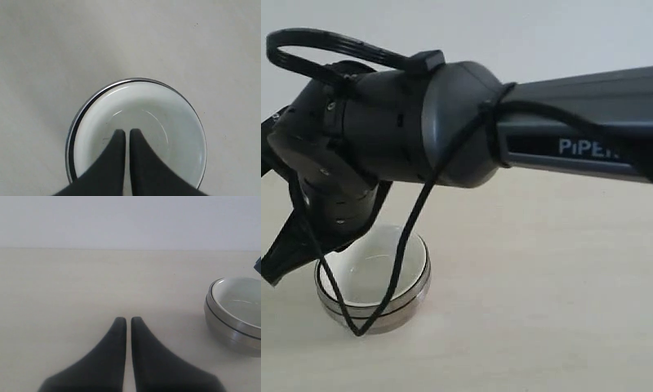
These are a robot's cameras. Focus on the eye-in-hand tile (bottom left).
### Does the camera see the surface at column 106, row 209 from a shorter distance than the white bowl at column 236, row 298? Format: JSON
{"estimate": false}

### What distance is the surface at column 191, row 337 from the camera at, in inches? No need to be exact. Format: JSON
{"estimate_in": 14}

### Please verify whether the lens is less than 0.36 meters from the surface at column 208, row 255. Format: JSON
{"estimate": false}

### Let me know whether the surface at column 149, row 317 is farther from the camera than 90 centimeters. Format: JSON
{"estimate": false}

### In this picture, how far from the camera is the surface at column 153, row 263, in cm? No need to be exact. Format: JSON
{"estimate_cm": 60}

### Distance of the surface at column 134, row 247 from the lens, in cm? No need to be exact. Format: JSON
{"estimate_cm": 68}

